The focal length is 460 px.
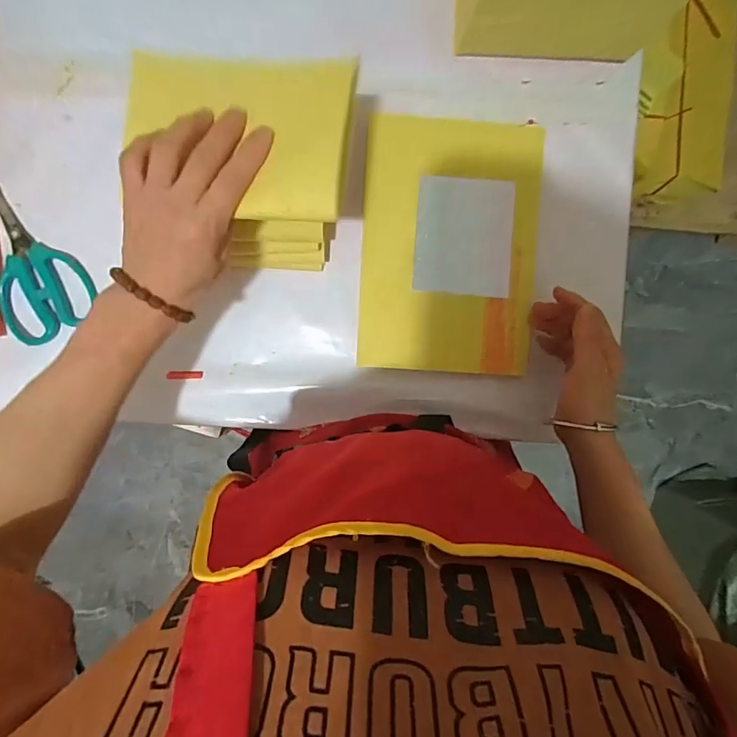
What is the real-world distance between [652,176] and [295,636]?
4.227 ft

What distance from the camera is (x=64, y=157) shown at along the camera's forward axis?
0.431 meters

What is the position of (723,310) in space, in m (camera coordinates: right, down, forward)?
(1.031, -0.170, 1.338)

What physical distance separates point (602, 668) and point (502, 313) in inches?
12.04

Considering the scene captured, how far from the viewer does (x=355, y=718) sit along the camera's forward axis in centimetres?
14.6

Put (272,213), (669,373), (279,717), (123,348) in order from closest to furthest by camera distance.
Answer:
(279,717) → (123,348) → (272,213) → (669,373)

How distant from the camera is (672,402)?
1356 millimetres

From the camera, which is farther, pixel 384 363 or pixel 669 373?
pixel 669 373

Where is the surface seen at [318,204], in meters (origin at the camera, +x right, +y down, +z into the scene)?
(-0.039, -0.128, 0.357)

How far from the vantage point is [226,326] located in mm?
436

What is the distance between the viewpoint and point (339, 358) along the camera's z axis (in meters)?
0.448

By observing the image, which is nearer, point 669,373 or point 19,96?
point 19,96

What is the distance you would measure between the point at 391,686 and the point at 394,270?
0.333m

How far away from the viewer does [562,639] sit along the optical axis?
16.9 centimetres

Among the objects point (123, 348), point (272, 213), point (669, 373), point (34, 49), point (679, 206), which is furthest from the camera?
point (669, 373)

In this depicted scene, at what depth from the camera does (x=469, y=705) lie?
0.495 ft

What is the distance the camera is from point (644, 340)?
1.406 metres

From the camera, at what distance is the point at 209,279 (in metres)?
0.320

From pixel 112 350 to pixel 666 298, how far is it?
1.503 meters

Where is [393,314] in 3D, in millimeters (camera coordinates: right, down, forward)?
(23, -50, 424)

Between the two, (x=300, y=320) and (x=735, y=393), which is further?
(x=735, y=393)

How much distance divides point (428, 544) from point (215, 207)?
0.238m

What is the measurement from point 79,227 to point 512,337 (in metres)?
0.422
